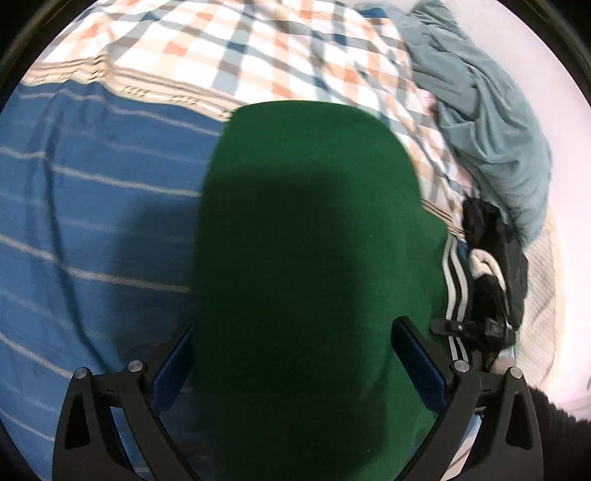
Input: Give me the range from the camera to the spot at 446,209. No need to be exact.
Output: 0.40 metres.
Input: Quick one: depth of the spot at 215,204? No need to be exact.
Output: 0.13 metres.
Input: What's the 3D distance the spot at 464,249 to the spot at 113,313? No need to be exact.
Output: 0.64 metres.
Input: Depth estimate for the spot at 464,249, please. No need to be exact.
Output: 0.45 metres.
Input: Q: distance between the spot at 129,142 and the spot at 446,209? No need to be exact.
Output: 0.53 metres.
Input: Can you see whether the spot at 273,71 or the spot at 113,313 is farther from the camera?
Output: The spot at 273,71.
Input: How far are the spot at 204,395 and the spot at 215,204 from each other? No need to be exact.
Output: 0.11 metres.
